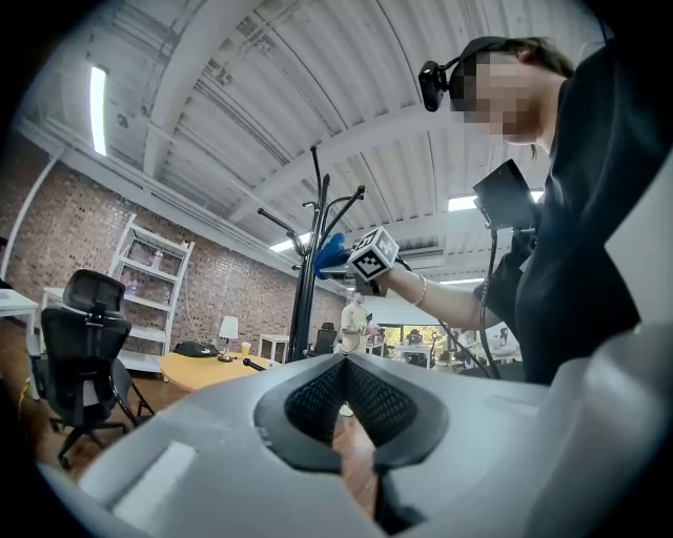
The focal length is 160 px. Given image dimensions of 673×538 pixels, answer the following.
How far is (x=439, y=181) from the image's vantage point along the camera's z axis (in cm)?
172.2

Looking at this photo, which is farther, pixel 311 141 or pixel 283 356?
pixel 283 356

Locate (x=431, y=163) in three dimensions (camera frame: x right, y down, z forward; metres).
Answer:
(1.070, -1.275, 1.518)

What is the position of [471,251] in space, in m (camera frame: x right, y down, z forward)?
(3.095, -0.462, 3.140)

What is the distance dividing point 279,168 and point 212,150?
936 mm

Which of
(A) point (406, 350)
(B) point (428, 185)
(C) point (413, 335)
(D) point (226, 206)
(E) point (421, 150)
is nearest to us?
(E) point (421, 150)

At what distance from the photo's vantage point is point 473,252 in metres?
3.166

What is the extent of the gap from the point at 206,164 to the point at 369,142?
2.092 meters

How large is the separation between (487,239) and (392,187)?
2.462 meters

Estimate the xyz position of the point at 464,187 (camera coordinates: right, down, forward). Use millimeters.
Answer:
(1677, -1140, 1699)

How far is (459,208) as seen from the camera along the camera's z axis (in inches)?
53.74

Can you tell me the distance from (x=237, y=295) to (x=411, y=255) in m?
3.655

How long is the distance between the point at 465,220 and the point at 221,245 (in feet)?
14.009

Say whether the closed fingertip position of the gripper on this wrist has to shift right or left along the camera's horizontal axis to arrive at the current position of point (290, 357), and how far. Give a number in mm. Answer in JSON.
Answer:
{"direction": "left", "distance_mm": 136}

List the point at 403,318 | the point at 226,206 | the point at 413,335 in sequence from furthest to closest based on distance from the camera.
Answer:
the point at 403,318, the point at 413,335, the point at 226,206

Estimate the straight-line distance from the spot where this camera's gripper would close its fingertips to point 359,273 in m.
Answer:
0.234

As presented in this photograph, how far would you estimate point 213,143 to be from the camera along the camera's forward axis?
4.333ft

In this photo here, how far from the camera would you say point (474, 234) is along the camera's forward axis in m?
2.558

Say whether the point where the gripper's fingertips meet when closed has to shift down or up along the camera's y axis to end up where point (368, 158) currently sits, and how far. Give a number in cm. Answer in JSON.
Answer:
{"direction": "up", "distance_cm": 136.5}

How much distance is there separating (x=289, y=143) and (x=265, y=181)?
70.0cm

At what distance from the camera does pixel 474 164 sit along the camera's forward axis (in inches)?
53.03

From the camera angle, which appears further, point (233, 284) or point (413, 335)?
point (413, 335)

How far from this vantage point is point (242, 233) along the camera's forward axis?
261.4 centimetres

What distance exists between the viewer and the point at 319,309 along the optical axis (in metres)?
4.801

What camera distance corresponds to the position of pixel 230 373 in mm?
830

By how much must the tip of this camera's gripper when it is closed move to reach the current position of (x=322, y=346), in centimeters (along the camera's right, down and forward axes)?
(-42.8, 165.4, 328.6)

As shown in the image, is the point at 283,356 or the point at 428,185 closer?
the point at 428,185
